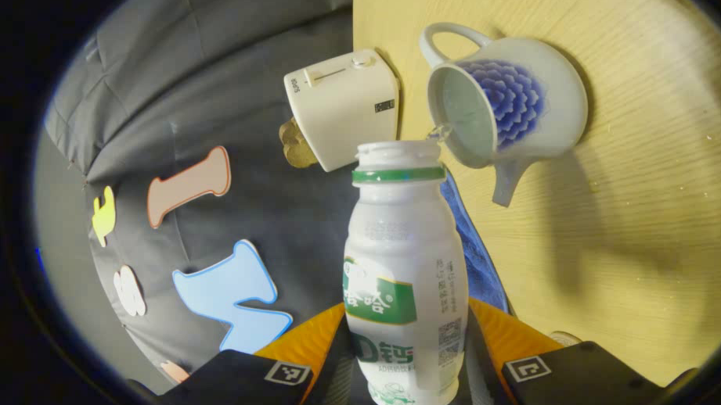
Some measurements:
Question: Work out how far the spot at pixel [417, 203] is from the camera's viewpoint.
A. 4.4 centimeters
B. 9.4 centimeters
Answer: B

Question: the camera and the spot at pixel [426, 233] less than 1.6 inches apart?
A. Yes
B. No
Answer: B

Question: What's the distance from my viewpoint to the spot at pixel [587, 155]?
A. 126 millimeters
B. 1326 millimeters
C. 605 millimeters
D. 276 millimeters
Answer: A

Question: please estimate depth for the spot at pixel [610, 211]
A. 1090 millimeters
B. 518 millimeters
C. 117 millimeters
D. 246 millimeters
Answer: C

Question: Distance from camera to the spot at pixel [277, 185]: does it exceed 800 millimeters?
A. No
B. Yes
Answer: A

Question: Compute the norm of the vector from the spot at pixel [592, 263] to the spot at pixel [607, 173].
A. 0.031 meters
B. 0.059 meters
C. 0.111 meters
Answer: C

